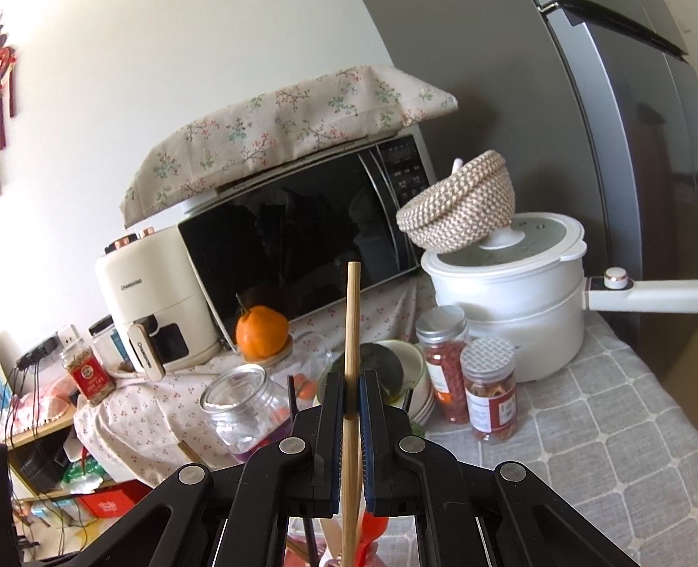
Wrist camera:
(1) From where the camera stands, is the surface at x=114, y=82 or the surface at x=548, y=171 closer?
Solution: the surface at x=548, y=171
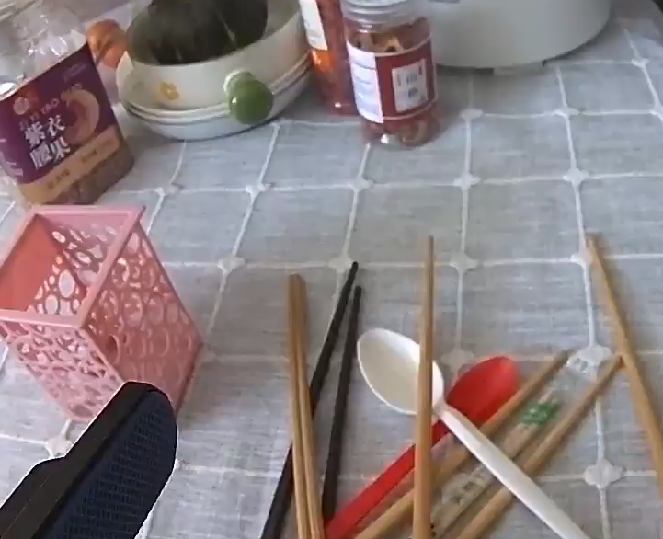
(2) From where the camera stands, is the surface at x=602, y=35 or the surface at x=374, y=354 closer?
Solution: the surface at x=374, y=354
